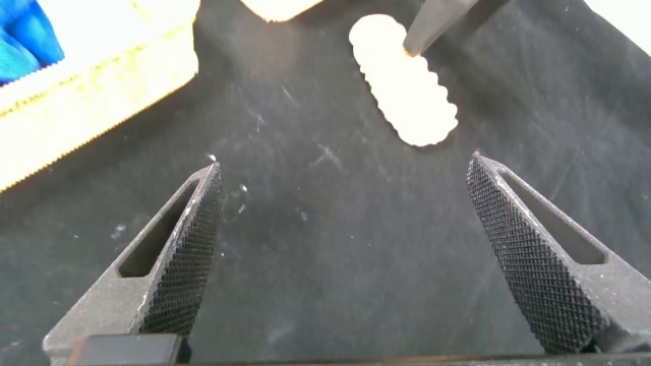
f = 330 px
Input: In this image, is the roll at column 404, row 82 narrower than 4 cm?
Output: No
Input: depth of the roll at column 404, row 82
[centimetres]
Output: 31.2 cm
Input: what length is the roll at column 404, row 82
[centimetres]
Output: 14.9 cm
